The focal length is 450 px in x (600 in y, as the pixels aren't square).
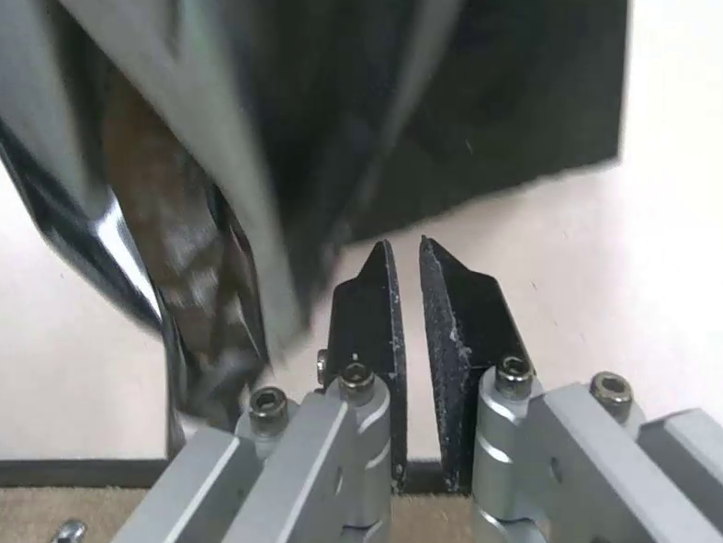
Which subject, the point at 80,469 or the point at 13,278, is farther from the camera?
the point at 80,469

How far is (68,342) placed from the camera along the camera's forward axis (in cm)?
52.9

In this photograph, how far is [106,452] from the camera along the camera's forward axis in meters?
0.670

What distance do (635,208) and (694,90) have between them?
7.1cm

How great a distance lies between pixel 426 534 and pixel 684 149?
16.71 inches

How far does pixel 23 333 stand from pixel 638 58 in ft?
2.142

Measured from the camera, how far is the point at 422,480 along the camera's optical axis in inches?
22.17

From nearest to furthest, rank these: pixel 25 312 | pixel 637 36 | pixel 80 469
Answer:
pixel 637 36
pixel 25 312
pixel 80 469

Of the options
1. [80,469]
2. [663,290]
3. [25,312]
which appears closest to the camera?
[663,290]

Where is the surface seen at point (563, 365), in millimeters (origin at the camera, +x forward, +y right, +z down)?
(423, 194, 67)

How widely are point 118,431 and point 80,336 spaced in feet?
0.516

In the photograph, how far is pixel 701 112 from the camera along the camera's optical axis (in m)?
0.279

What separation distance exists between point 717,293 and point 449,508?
343mm

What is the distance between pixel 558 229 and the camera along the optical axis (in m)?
0.343

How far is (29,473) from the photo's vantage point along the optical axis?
742mm

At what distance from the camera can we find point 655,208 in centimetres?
31.9

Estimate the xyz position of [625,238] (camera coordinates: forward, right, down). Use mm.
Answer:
(338, 204, -19)

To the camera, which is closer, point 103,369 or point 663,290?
point 663,290

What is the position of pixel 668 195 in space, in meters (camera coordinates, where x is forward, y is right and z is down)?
(0.313, 0.220, -0.041)

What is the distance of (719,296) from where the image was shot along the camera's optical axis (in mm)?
353

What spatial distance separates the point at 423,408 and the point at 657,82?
31.4 centimetres

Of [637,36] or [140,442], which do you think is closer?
[637,36]

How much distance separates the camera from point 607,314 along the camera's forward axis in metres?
0.381
